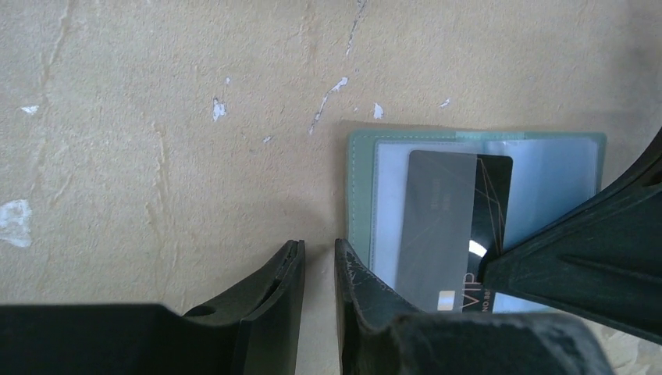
measured depth of the surface at [37, 301] (cm)	12.6
depth to the surface at [154, 102] (cm)	13.0
camera range to the surface at [516, 110] (cm)	18.1
farther object (the surface at [558, 133] | the surface at [78, 192])	surface at [558, 133]
